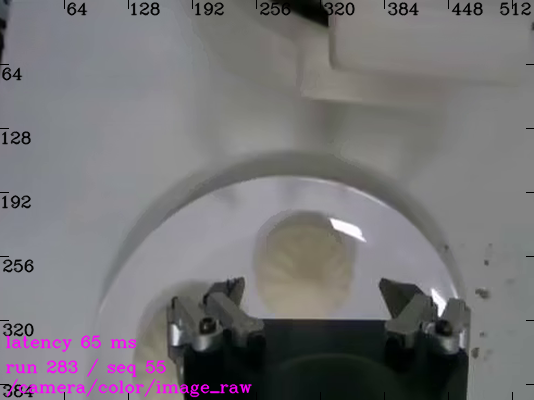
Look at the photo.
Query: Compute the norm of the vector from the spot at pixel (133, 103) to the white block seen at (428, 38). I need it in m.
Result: ~0.258 m
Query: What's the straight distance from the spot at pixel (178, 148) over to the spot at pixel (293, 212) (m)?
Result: ~0.113 m
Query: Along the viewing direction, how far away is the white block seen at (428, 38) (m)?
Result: ~0.121 m
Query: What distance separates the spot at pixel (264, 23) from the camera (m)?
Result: ~0.321 m
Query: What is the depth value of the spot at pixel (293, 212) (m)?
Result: ~0.295 m
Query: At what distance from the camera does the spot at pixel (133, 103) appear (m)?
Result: ~0.314 m
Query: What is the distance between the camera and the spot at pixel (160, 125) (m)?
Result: ~0.314 m
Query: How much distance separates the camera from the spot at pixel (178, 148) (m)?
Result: ~0.314 m
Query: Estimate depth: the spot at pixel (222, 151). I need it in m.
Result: ~0.315 m
